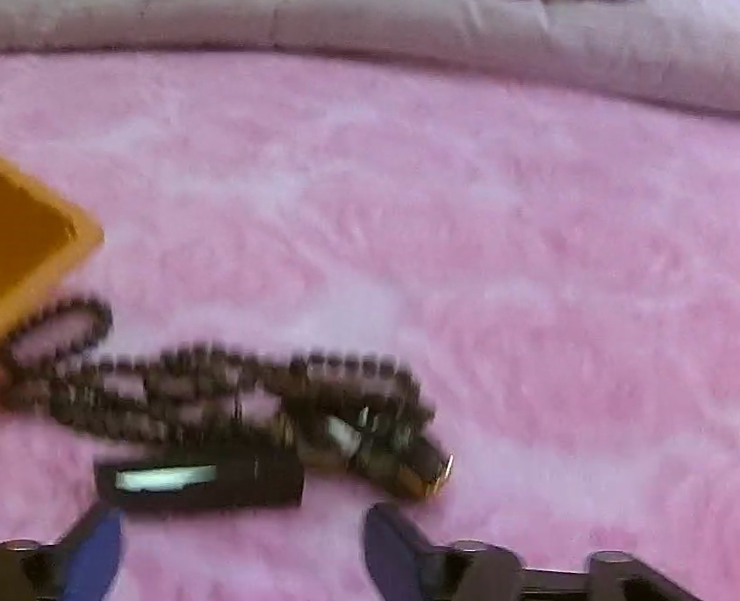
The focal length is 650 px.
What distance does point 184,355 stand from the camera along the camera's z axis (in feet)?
0.921

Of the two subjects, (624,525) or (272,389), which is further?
(272,389)

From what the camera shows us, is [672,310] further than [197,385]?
Yes

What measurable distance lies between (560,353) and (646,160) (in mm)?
305

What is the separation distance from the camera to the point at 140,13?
2.252 feet

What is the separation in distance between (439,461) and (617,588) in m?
0.145

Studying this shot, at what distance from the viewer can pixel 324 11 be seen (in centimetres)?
66.5

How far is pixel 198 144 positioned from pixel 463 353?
29.6cm

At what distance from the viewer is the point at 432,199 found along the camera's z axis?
0.445 metres

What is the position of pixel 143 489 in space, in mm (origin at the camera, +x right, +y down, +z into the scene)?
(-79, 66, 214)

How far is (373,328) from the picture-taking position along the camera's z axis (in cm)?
32.9

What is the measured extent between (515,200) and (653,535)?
0.277 metres

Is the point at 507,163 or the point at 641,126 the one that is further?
the point at 641,126

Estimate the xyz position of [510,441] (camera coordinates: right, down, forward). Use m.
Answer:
(0.060, 0.058, 0.268)

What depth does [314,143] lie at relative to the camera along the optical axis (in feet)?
1.664

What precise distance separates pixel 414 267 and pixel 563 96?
0.382 meters

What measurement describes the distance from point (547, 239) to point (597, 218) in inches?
2.29

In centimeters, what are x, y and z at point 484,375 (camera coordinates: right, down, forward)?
(5.5, 3.4, 30.5)

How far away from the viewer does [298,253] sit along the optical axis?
37.9 cm

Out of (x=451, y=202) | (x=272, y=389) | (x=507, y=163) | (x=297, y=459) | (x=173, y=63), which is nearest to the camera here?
(x=297, y=459)

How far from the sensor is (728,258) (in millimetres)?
413

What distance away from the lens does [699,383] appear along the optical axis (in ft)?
1.004

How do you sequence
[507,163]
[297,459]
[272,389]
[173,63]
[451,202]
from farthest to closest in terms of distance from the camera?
[173,63] → [507,163] → [451,202] → [272,389] → [297,459]
